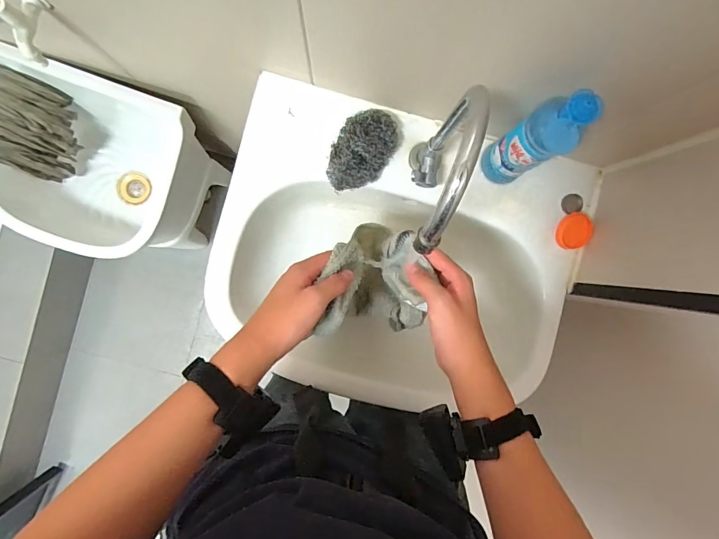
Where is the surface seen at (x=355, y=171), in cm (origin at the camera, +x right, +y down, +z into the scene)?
(-0.6, -14.6, 58.4)

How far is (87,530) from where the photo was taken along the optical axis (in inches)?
10.61

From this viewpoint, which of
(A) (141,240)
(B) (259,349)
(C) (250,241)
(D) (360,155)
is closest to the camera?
(B) (259,349)

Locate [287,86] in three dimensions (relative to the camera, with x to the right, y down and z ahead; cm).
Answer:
(-11.0, -28.2, 60.4)

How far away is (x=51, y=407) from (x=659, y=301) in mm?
1717

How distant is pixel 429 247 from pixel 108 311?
143.0cm

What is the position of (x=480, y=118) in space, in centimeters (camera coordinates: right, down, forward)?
(10.0, -12.5, 32.5)

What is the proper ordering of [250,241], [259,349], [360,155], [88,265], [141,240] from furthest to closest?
[88,265] > [141,240] > [250,241] > [360,155] > [259,349]

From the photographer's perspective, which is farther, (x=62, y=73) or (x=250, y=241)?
(x=62, y=73)

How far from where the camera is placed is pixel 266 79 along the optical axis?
0.606m

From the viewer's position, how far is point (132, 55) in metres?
0.740

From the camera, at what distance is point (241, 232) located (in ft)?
2.005

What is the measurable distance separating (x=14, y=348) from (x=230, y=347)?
121.3 centimetres

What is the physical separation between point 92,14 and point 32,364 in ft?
3.430

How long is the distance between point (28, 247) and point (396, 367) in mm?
1160

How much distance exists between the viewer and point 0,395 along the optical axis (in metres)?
1.405

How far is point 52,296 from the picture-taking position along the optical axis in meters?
1.194

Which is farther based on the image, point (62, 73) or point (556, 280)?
point (62, 73)

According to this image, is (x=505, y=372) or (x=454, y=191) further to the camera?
(x=505, y=372)

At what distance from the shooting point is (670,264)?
21.73 inches

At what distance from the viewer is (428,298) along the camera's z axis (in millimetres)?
401

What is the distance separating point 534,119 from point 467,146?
0.183 m

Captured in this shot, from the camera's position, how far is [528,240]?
62.4cm
